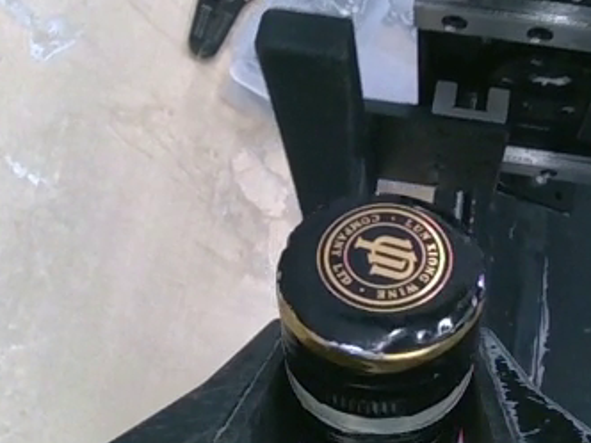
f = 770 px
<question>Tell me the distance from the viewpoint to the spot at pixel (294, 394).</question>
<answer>The spot at pixel (294, 394) sits about 12.0 cm away.</answer>
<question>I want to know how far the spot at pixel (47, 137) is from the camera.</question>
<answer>I'd say 42.5 cm.</answer>
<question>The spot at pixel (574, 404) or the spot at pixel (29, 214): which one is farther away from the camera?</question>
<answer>My answer is the spot at pixel (574, 404).</answer>
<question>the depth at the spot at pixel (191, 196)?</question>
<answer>44.3 cm.</answer>
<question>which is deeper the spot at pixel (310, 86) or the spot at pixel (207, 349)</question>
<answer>It would be the spot at pixel (207, 349).</answer>
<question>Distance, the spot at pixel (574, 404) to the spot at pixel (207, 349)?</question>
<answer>Around 23.9 cm.</answer>
